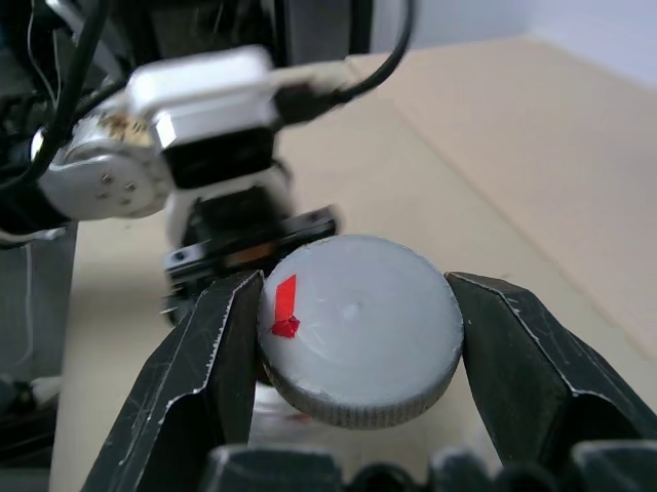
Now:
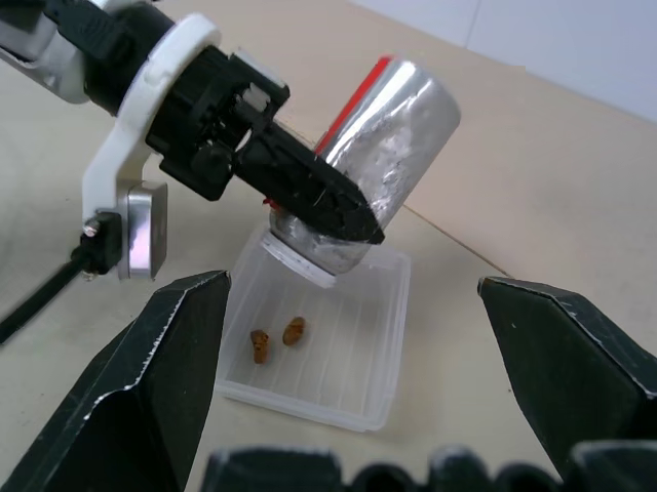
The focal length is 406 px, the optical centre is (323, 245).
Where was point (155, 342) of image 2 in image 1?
on the gripper
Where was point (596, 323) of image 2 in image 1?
on the gripper
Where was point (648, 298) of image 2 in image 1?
out of view
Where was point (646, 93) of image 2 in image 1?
out of view
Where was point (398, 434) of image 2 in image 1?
out of view
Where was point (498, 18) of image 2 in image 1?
out of view
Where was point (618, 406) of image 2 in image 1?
on the gripper
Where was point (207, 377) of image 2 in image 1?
on the gripper
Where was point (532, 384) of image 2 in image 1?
on the gripper
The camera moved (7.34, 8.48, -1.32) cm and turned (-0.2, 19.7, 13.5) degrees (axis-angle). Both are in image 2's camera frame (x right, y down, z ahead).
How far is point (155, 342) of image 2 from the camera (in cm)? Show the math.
Same point in image 1: it moves with the camera, so can't triangulate
Depth ≈ 6.4 cm
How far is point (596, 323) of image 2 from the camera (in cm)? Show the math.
Same point in image 1: it moves with the camera, so can't triangulate
Depth ≈ 6.8 cm
